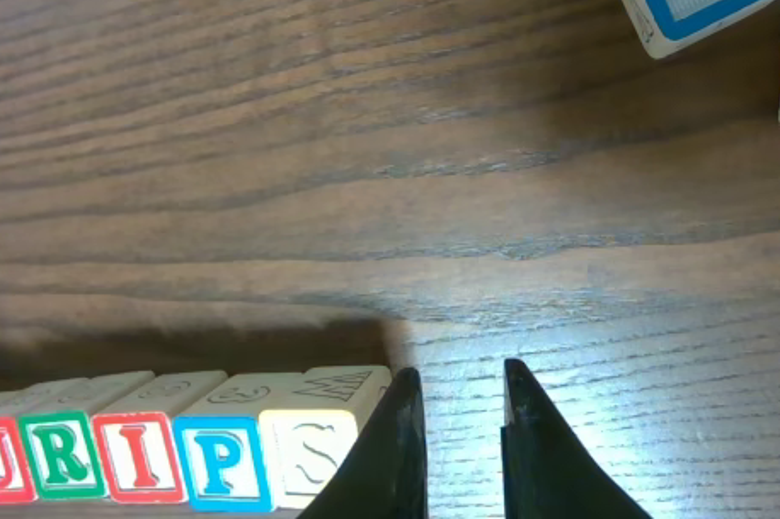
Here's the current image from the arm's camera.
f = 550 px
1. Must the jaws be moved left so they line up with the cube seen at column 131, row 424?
yes
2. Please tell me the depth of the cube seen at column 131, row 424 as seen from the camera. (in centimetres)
around 16.8 centimetres
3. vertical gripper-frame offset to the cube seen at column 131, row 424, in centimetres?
down: 5.9 centimetres
